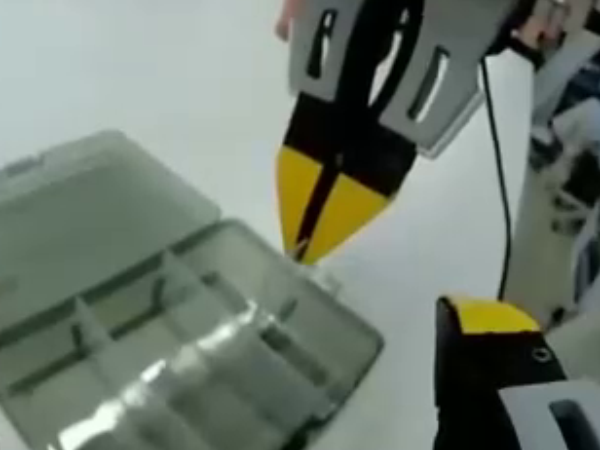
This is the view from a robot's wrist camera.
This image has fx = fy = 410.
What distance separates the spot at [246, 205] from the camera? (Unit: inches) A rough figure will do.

I'd say 13 in.

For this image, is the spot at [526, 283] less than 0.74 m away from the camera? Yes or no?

no

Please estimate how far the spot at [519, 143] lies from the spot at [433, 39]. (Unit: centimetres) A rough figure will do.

roughly 63 cm

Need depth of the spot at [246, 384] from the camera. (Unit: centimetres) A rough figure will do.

It's 22 cm away.

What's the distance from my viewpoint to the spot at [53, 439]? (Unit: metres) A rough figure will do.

I'd say 0.16 m.

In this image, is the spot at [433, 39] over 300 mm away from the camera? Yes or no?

no

